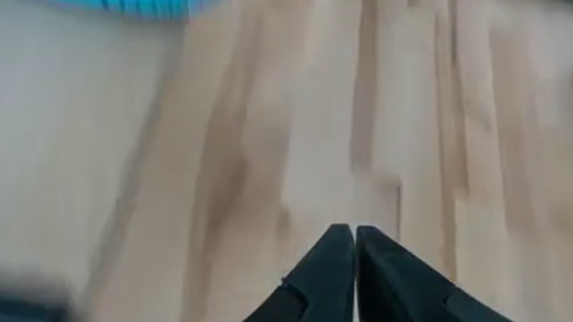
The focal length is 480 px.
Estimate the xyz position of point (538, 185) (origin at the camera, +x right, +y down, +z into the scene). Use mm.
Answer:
(206, 20, 384)

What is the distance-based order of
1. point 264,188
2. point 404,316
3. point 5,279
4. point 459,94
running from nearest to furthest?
1. point 404,316
2. point 5,279
3. point 264,188
4. point 459,94

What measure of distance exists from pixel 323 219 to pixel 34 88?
0.207m

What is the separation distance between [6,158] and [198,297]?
141 mm

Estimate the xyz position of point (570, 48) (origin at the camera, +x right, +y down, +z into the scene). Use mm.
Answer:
(293, -116, 479)

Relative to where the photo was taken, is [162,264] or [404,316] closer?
[404,316]

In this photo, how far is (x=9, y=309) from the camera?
10.14 inches

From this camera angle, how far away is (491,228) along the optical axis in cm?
35.3

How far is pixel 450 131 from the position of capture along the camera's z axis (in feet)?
1.272

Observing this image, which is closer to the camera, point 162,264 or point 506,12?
point 162,264

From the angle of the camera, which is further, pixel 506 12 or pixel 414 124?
pixel 506 12

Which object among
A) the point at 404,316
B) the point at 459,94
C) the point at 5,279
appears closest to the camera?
the point at 404,316

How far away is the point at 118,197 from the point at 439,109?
0.258 metres

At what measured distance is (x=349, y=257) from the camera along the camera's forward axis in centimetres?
8.6

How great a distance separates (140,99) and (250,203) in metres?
0.105

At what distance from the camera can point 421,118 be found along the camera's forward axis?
1.268ft

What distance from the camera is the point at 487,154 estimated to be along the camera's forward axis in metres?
0.386

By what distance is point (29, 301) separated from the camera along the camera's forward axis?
0.856ft

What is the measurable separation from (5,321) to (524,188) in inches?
14.35

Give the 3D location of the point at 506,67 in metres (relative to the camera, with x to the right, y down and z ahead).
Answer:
(0.207, -0.087, 0.441)

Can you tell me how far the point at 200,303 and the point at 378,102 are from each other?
8.13 inches

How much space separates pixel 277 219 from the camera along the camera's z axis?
12.45 inches

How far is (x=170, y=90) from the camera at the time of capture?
1.124 ft
